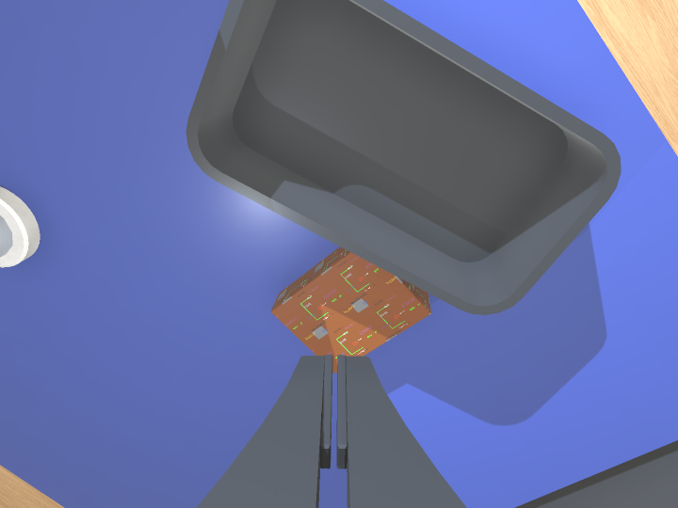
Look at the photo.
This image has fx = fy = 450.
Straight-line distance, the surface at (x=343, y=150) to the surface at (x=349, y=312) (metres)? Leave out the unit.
0.16

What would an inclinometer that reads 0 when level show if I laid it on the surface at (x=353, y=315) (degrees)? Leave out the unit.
0

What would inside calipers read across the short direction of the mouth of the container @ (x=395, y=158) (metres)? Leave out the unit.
0.15

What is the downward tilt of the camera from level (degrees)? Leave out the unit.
63

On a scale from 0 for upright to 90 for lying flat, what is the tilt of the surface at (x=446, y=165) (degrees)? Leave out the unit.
90

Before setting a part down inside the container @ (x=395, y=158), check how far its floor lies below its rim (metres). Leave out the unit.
0.08

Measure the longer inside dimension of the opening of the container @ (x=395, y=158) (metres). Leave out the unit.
0.27

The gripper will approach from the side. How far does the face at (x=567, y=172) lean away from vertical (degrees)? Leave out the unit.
0

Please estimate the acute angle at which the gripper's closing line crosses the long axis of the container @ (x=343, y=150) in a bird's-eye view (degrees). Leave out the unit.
27

